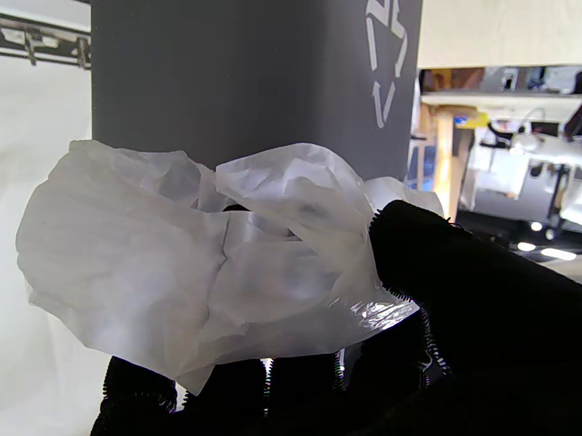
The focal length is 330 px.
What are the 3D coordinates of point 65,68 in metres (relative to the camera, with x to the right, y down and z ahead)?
(-0.271, -0.180, 0.409)

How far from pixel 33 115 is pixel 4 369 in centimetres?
29.3

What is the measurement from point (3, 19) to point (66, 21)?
0.06 m

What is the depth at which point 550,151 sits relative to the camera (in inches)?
64.79

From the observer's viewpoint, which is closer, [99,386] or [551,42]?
[99,386]

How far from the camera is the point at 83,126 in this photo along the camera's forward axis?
430 millimetres

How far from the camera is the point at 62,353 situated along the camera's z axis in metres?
0.43

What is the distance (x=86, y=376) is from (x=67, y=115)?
1.119ft

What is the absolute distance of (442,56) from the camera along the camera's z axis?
0.77 meters

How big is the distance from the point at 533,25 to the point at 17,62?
2.375ft

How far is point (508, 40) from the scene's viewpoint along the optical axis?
1.983 feet

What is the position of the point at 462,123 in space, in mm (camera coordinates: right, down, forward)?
(1136, -622, 2135)

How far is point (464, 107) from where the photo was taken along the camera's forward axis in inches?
73.64

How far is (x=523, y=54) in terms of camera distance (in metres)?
0.68

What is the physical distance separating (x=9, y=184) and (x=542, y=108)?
215.1cm

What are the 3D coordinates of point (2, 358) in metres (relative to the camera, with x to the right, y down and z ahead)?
(-0.327, 0.160, 0.385)

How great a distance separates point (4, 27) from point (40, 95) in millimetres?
71

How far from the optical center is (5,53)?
362mm

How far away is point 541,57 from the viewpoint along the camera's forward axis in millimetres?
686
